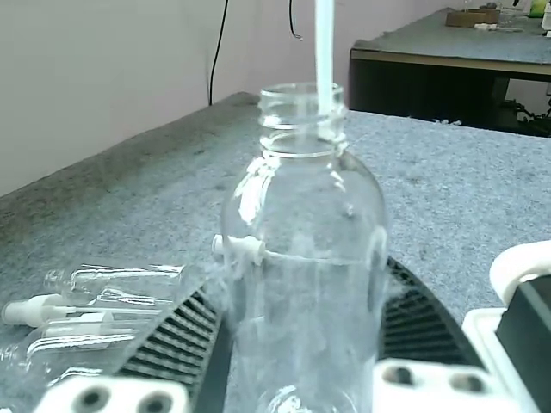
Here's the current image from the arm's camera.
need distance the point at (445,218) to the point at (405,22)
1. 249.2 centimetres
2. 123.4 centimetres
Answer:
2.
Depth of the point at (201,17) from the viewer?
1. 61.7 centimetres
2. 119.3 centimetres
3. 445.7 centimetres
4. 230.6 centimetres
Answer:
1.
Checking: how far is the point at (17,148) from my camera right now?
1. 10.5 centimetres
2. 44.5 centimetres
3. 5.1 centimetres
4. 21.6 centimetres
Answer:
2.
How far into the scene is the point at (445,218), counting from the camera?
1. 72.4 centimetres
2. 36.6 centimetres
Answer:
2.
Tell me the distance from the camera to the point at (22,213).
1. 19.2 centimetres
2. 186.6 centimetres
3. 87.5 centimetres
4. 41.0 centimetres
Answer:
4.
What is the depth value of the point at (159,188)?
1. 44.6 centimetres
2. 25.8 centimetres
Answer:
1.
